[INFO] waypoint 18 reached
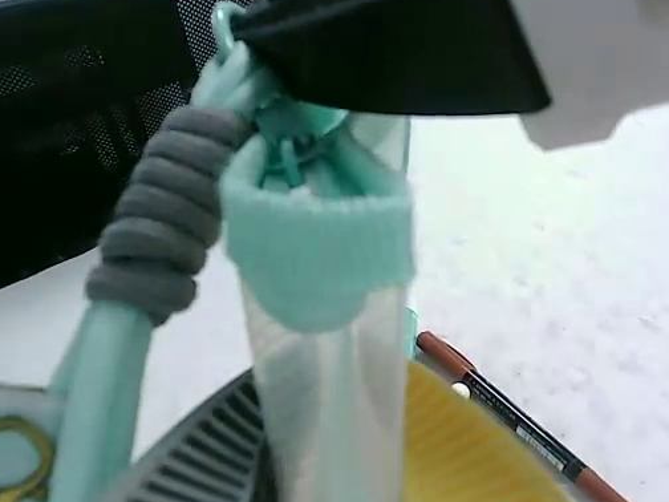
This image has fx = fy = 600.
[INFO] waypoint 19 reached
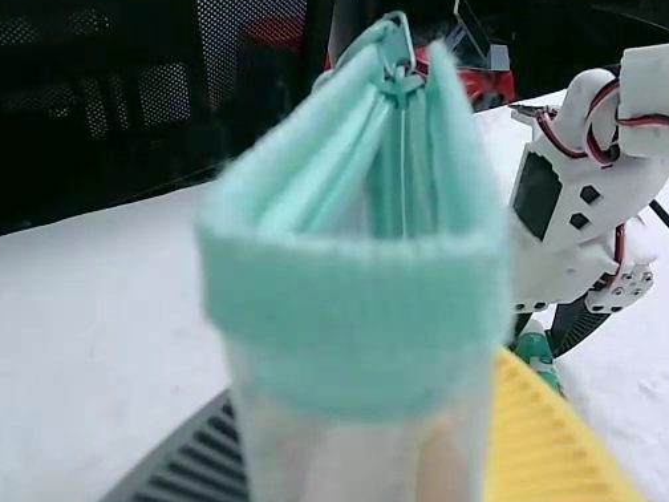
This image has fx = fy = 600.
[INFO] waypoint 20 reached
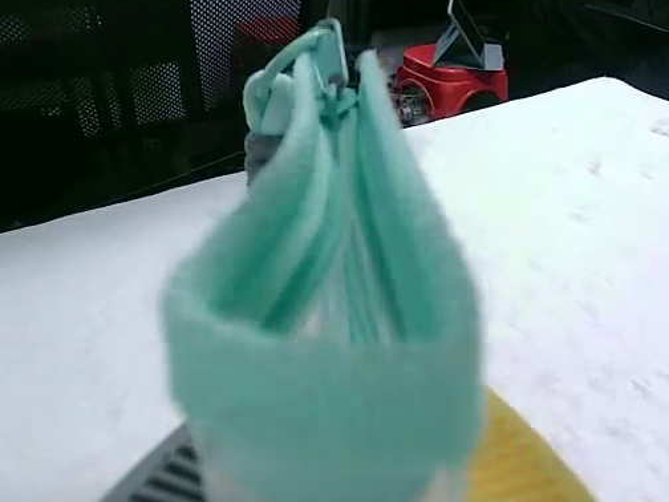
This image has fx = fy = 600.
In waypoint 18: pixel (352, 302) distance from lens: 8.9cm.
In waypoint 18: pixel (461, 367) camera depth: 32.9cm.
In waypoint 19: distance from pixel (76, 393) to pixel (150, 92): 34.4cm.
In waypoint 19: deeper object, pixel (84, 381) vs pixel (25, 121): Pixel (25, 121).
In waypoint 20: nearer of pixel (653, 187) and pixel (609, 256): Pixel (609, 256).
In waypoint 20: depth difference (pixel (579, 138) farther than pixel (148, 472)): 46.7cm.
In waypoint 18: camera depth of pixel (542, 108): 9.1cm.
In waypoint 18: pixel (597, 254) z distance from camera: 38.5cm.
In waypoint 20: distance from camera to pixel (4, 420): 32.3cm.
